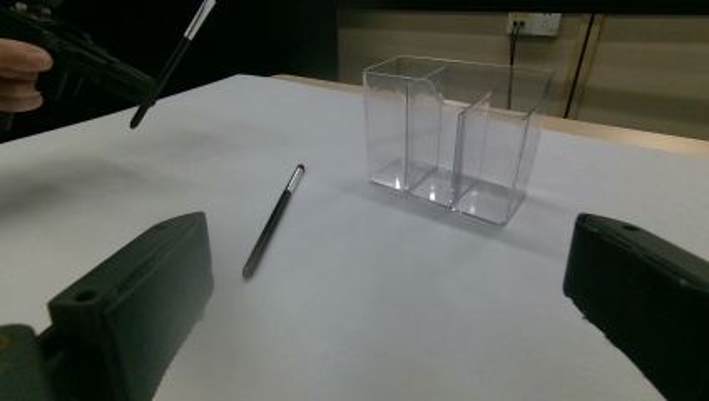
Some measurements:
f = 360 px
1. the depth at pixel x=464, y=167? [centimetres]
about 26.5 centimetres
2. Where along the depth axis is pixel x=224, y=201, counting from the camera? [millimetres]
about 322 millimetres
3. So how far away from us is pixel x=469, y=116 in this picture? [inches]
about 9.6 inches
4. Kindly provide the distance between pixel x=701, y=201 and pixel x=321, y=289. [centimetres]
about 29.9 centimetres
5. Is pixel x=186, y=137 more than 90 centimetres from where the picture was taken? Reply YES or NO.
NO
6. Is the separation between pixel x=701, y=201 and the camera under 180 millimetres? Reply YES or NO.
NO
